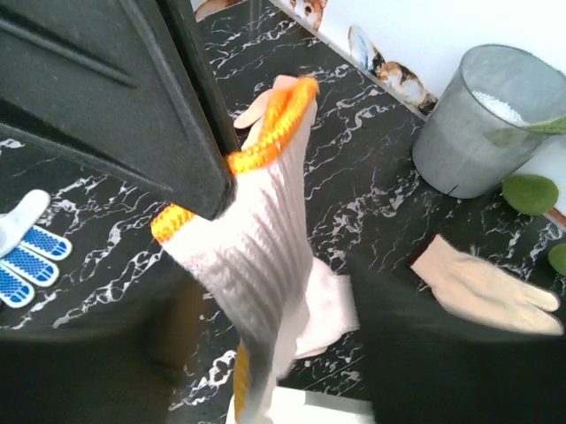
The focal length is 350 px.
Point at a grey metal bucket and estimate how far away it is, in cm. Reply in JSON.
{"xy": [486, 119], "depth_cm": 42.5}
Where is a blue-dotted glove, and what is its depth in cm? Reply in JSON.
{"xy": [26, 256], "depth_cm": 41.7}
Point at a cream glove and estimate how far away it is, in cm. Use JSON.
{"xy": [482, 287], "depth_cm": 46.9}
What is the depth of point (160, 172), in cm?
8.5
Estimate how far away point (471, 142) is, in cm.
45.8
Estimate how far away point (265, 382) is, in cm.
10.4
